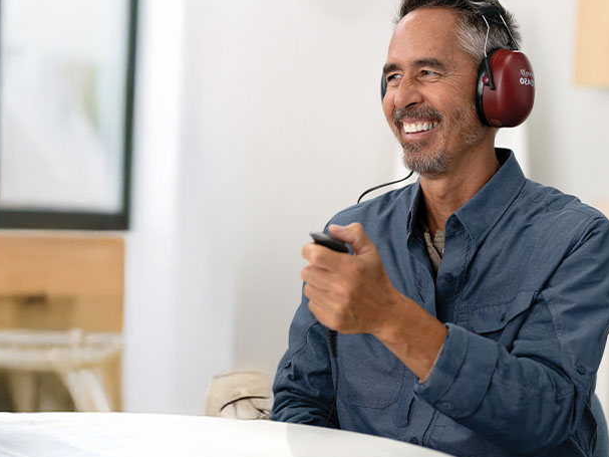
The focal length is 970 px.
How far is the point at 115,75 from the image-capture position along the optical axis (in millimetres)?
3048

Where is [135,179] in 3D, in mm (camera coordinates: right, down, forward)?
(-541, -158, 3089)

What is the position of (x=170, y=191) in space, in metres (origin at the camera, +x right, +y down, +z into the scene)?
(-0.41, -0.11, 2.97)

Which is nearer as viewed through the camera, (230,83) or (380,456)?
(380,456)

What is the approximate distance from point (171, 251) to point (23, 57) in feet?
2.38

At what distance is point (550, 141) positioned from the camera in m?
3.19

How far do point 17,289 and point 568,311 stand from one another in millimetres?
1884

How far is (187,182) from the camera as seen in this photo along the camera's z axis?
2961mm

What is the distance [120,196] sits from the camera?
10.1ft

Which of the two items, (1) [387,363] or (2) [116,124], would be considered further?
(2) [116,124]

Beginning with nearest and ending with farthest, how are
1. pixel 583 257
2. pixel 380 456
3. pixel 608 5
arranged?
pixel 380 456, pixel 583 257, pixel 608 5

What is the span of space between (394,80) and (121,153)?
161 cm

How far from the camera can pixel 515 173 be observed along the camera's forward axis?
1495mm

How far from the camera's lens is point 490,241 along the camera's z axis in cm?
141

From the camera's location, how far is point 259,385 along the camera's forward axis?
247 cm

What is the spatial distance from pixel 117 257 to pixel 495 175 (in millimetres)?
1723

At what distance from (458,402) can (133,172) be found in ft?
7.04

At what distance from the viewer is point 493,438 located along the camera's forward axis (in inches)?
46.5

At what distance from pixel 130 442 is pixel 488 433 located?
0.42 m

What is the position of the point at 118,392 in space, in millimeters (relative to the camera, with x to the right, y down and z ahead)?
(-564, 498, 2916)

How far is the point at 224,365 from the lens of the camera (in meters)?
3.02

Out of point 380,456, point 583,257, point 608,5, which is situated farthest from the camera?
point 608,5

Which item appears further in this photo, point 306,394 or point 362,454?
point 306,394
